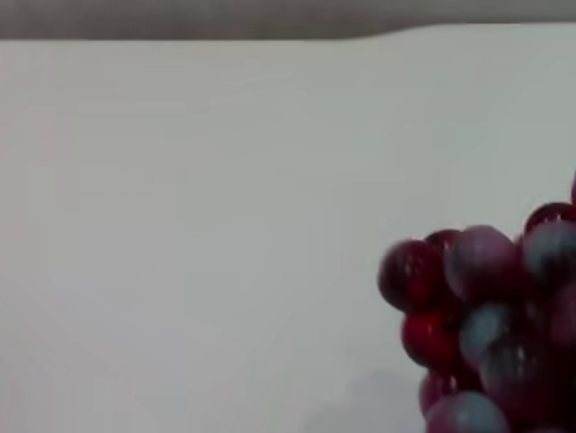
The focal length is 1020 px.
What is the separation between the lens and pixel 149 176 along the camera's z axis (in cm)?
45.3

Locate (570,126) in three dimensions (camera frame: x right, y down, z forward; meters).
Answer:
(0.123, -0.039, 0.441)

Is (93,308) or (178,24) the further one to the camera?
(178,24)

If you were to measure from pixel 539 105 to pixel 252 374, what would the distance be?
213 mm

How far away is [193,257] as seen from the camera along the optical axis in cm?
38.7

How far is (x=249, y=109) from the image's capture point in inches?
19.84

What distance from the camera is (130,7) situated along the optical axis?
644 mm

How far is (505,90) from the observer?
1.581 ft

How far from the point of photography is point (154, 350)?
0.34m

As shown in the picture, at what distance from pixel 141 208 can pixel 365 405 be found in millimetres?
161

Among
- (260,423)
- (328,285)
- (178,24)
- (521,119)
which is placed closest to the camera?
(260,423)

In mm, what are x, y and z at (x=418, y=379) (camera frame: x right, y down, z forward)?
(39, 49, 309)

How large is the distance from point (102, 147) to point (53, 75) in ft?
0.38

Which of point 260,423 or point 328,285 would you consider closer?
point 260,423

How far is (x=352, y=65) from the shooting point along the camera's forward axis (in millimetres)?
535

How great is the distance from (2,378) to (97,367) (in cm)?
3.1

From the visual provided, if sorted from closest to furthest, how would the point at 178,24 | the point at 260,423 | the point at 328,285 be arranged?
the point at 260,423, the point at 328,285, the point at 178,24

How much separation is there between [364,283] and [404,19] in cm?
26.9

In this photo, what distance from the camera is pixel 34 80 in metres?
0.58

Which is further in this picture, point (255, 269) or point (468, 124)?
point (468, 124)

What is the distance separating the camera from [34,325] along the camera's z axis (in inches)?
14.26

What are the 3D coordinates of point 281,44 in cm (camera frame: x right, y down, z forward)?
(-0.4, -9.8, 57.8)

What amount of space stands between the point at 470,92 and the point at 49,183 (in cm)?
20.0
